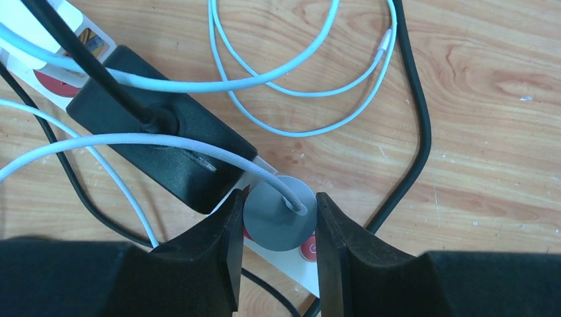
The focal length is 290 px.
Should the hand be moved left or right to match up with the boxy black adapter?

left

